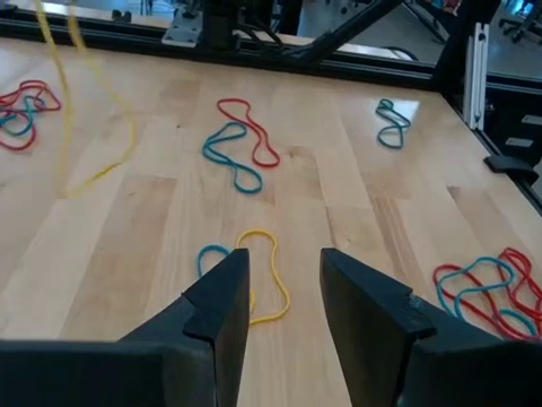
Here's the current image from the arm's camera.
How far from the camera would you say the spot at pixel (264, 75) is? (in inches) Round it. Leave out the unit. 22
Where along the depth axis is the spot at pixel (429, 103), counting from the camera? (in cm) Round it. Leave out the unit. 56
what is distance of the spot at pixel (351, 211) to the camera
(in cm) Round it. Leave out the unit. 35
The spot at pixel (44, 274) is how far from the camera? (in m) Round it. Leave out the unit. 0.24
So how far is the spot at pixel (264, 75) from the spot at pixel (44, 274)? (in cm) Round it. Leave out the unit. 41
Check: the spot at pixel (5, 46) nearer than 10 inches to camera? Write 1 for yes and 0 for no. 0
